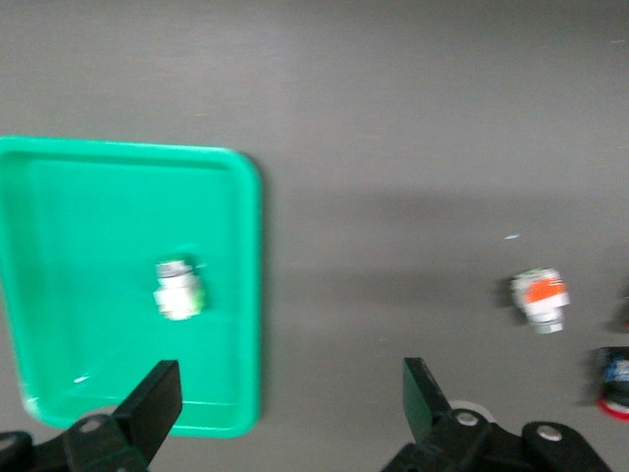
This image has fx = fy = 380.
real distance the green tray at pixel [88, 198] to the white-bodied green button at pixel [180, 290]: 136 millimeters
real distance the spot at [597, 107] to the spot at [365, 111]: 219 millimeters
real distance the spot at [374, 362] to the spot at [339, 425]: 99 millimeters
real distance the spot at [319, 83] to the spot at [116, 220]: 251 millimeters
